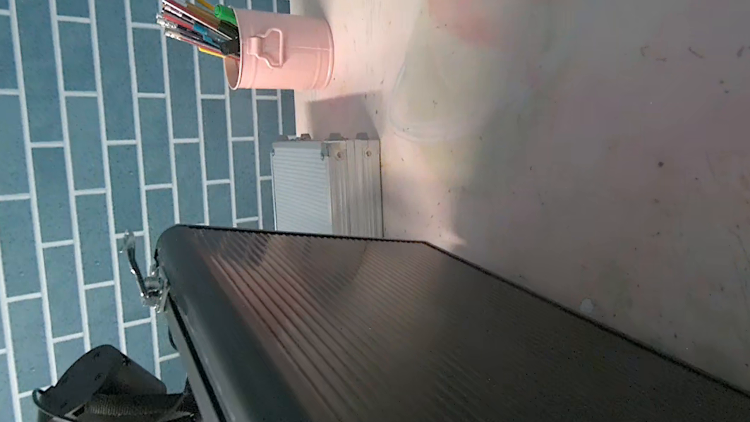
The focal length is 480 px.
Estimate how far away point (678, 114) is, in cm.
26.7
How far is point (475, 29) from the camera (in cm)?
39.5
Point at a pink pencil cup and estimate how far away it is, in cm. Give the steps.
Position in the image: (282, 41)
Edge pixels: (240, 49), (332, 49)
Size in pixels = 332 - 240 = 92 px
Real size: about 11.0 cm
Distance = focal length * real size / size in pixels = 480 * 11.0 / 92 = 57.4 cm
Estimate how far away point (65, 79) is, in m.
0.613
